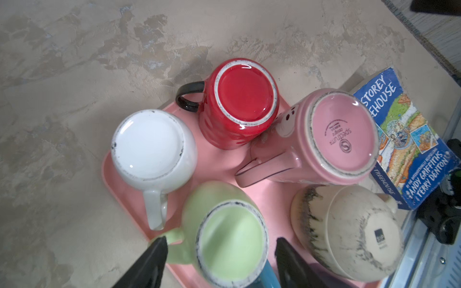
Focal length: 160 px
<question>If this photo were rotated 180 degrees, which side would the white mug at pixel 154,148 be on, right or left?</question>
<answer>right</answer>
<question>If air were blown at the white mug at pixel 154,148 from the photo's middle outward, which way would the white mug at pixel 154,148 be pushed, right or left?</question>
<answer>left</answer>
